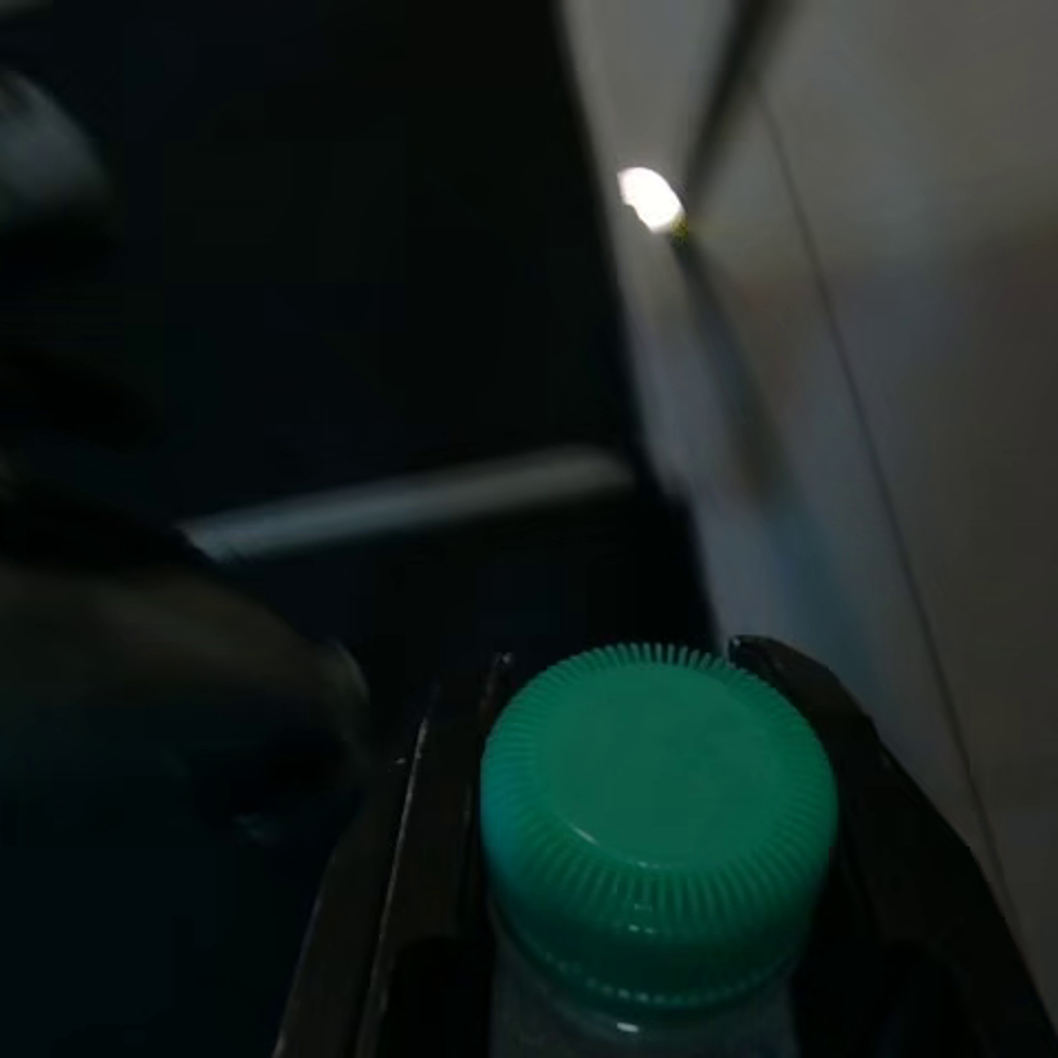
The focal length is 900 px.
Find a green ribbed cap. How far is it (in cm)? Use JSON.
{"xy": [662, 792], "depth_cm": 6.9}
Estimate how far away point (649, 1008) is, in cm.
6.8
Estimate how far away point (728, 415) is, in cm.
90.7
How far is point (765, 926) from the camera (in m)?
0.064
